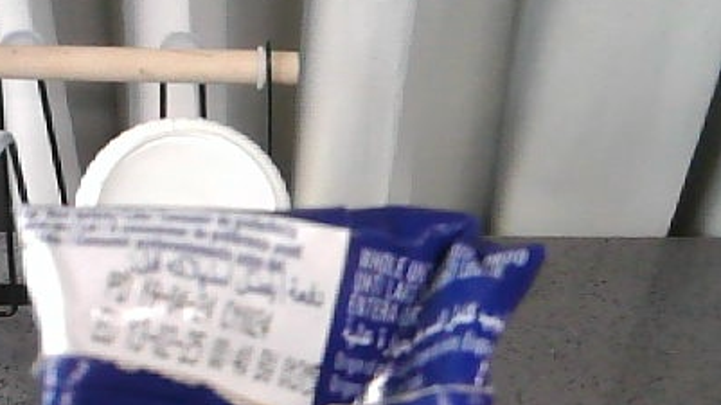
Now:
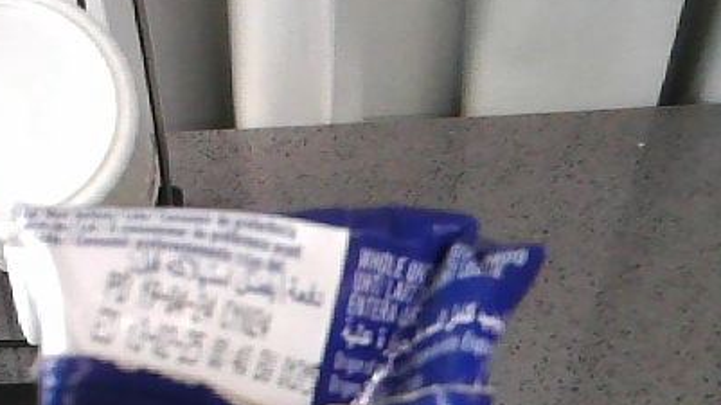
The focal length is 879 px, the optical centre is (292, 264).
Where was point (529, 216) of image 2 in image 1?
[563, 328]
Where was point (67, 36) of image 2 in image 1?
[240, 164]
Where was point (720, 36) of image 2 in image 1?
out of view
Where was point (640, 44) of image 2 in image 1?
[655, 183]
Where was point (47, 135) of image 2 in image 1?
hidden
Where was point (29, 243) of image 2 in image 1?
on the gripper
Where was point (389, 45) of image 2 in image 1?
[437, 171]
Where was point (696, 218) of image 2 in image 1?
[708, 338]
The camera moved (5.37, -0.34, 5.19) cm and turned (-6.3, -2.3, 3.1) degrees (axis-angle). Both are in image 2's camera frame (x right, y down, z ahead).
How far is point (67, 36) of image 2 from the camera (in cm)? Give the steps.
Match in image 1: (240, 164)
Lens distortion: small
Without the rotation = (240, 164) rotated by (6.3, 2.3, -3.1) degrees = (267, 67)
Parallax in x = 267 - 67 = 200 px
Pixels from centre = 267 - 292 = -25 px
Depth = (focal length * move right - pixels from centre * move ahead) / parallax = (879 * 5.37 - (-25) * 5.19) / 200 = (4720.23 - (-129.75)) / 200 = 4849.98 / 200 = 24.2 cm
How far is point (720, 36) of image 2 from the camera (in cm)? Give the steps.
Match in image 1: out of view, so can't triangulate
Depth by eye ≈ 48.7 cm
